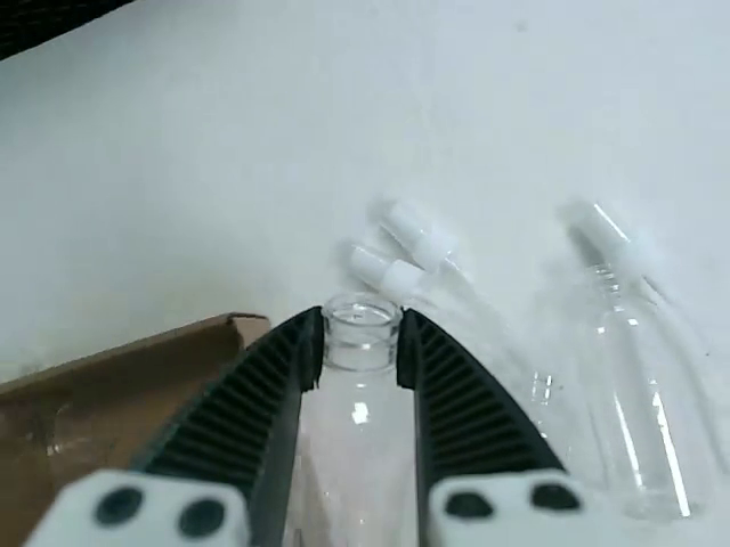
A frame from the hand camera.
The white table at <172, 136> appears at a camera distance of 331mm.
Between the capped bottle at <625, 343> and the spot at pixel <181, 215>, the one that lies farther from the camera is the spot at pixel <181, 215>.
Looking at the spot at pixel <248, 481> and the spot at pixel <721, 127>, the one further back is the spot at pixel <721, 127>.
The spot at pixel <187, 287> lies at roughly 313mm from the camera.
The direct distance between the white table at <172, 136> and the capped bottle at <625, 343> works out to 288mm.
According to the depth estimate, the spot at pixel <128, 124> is 337mm from the camera.
